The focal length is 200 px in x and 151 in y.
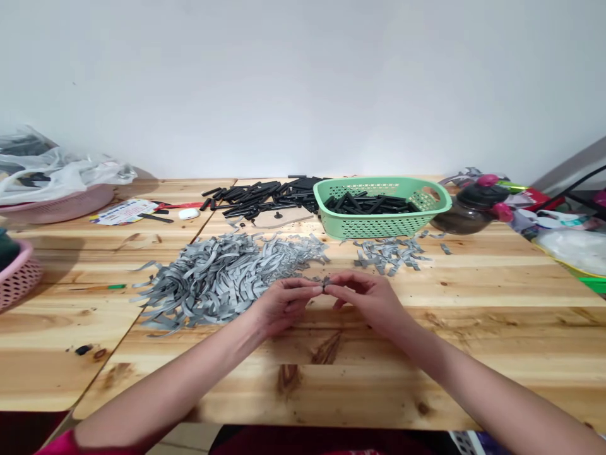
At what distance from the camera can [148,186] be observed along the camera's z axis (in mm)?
755

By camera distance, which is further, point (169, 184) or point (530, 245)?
point (169, 184)

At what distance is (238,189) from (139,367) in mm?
586

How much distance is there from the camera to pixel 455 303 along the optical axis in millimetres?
336

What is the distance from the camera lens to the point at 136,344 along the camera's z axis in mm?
305

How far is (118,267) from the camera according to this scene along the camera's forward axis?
0.430m

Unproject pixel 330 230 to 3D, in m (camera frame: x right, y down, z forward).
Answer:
(0.064, 0.009, 0.457)

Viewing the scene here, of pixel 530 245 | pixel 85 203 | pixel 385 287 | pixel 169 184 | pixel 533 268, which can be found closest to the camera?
pixel 385 287

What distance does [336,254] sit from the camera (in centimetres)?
67.7

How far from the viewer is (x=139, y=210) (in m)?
0.610

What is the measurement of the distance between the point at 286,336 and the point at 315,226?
314 mm

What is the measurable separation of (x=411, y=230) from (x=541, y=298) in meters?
0.256

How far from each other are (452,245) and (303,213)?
371 mm

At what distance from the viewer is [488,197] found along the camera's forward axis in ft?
1.269

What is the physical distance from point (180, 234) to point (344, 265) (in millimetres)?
423

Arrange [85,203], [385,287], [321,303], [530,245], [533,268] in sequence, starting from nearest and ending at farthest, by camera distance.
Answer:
[385,287], [321,303], [533,268], [530,245], [85,203]

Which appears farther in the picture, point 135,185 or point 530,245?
point 135,185

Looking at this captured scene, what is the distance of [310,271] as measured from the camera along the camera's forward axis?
0.398 metres

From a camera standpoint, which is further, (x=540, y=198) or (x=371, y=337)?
(x=540, y=198)

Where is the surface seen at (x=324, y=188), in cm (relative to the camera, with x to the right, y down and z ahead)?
(5.5, -13.4, 51.2)

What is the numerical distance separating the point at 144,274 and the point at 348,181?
0.543 meters

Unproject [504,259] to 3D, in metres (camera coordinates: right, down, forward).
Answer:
(0.430, 0.090, 0.415)

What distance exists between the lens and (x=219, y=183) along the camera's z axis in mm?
730
